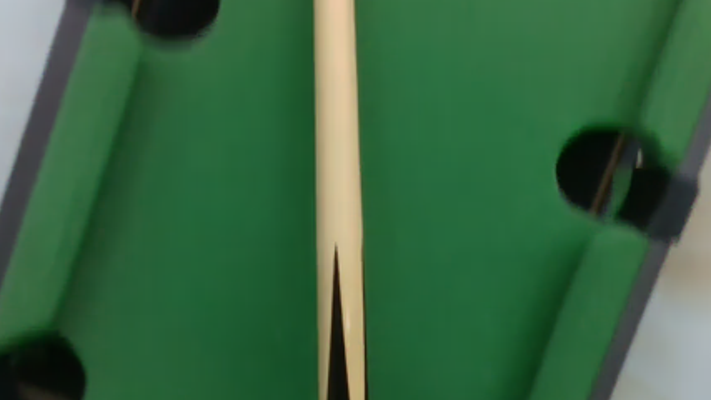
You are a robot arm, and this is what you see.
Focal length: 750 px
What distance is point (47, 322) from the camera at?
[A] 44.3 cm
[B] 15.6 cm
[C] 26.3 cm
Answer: C
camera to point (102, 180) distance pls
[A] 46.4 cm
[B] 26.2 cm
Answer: B
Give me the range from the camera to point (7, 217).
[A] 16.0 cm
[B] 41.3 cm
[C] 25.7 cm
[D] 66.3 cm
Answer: C
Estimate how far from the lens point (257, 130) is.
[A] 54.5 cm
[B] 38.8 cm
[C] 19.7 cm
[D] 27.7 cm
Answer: D
